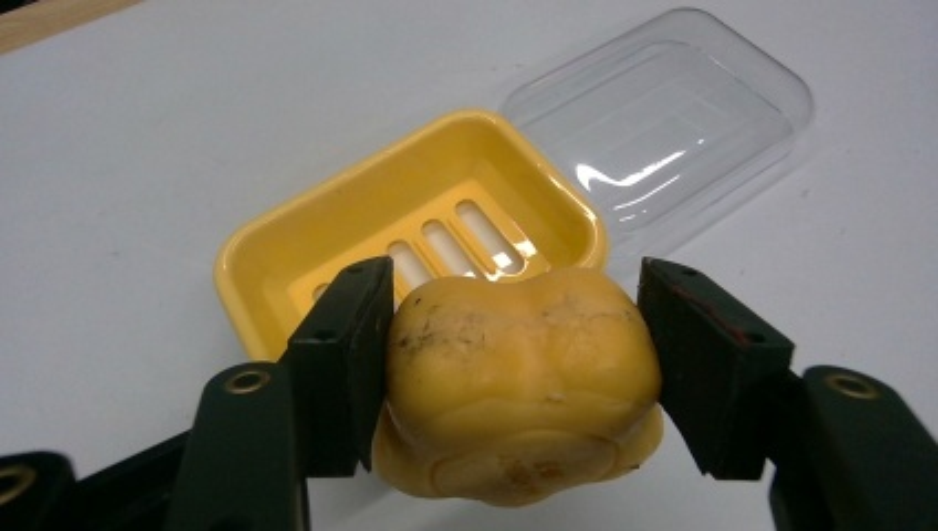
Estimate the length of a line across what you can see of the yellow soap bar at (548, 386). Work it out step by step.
Actual span: about 4.8 cm
Edge pixels: (389, 394), (660, 381)
Span in the image = sqrt((660 - 389)^2 + (394 - 381)^2) = 271 px
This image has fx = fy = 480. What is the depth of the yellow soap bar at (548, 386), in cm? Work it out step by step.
Depth = focal length * actual span / span in the image = 480 * 4.8 / 271 = 8.5 cm
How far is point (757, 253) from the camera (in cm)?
20.4
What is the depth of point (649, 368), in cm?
8.4
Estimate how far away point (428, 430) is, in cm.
7.8
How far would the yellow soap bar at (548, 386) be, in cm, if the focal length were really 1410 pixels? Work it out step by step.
Depth = focal length * actual span / span in the image = 1410 * 4.8 / 271 = 25.0 cm
